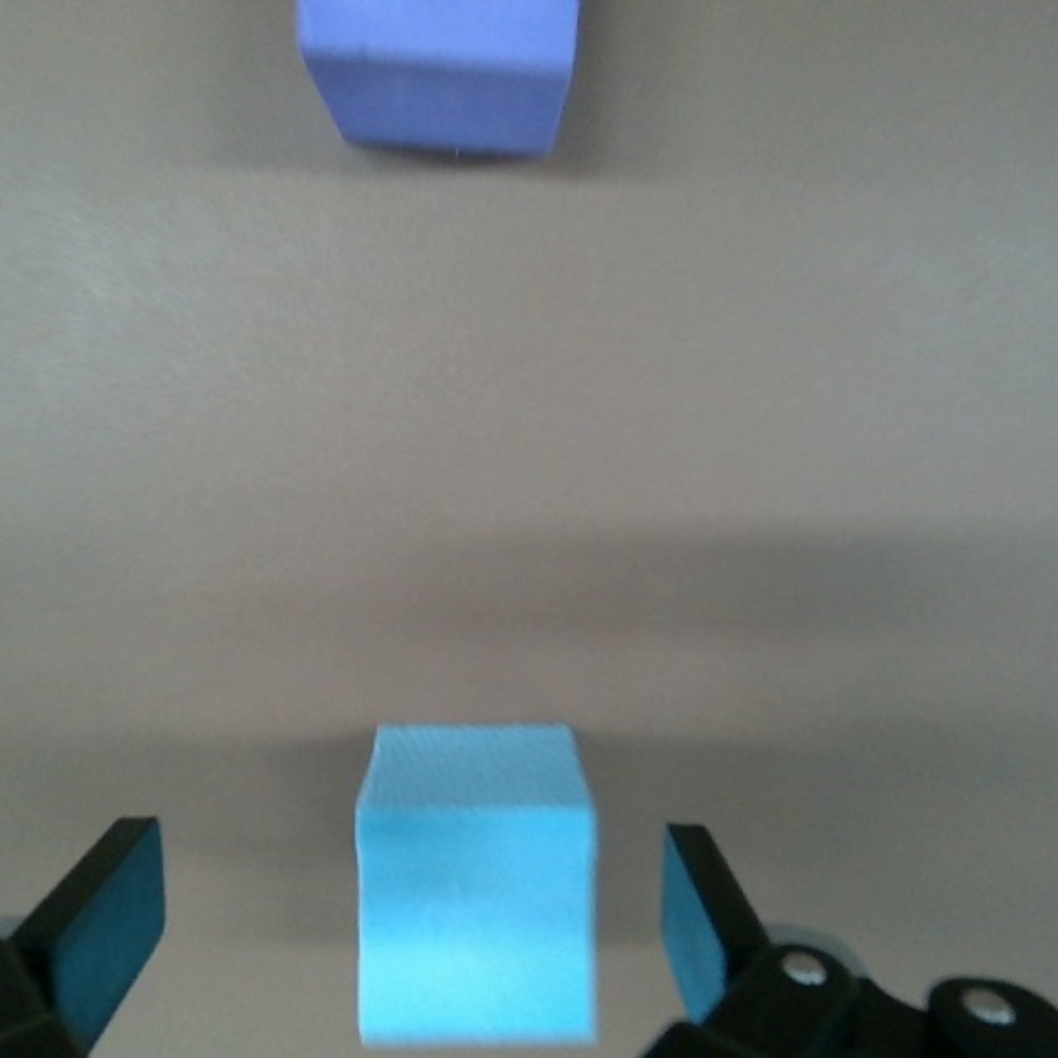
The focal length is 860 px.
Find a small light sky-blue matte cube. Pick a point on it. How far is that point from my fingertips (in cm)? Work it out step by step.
Where the fingertips would meet: pixel (421, 843), depth ≈ 16.4 cm
Small light sky-blue matte cube: pixel (477, 909), depth ≈ 21.0 cm
Forward = object depth - fingertip depth = 21.0 - 16.4 = 4.6 cm
Right of the fingertips ≈ 1.1 cm
Down from the fingertips ≈ 3.3 cm
Straight-line distance = sqrt(forward^2 + right^2 + down^2) = sqrt(4.6^2 + 1.1^2 + 3.3^2) = 5.8 cm
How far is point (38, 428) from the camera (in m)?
0.246
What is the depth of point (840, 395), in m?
0.248
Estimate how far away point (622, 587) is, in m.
0.254
